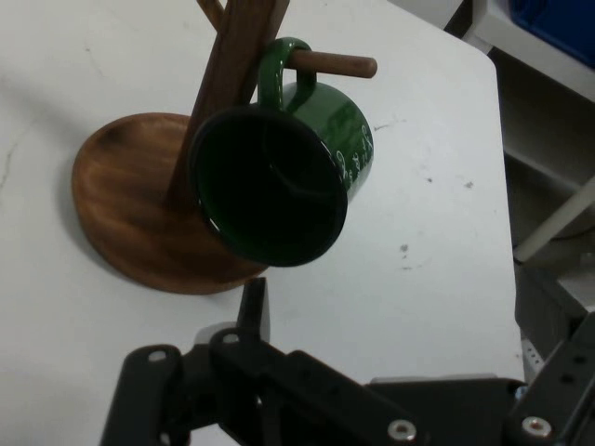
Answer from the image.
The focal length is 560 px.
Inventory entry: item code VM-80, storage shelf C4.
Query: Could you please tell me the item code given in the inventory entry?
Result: The item code in the entry is VM-80.
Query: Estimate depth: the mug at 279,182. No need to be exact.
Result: 37 centimeters.
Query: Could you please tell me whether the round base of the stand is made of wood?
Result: Yes, it appears so.
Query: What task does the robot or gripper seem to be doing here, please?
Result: Handling a mug on a wooden rack.
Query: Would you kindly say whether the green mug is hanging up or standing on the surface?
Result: Hanging from a peg.
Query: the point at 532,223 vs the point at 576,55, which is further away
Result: The point at 532,223.
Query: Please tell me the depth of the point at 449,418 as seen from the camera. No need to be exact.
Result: 11 centimeters.
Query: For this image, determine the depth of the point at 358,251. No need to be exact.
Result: 43 centimeters.
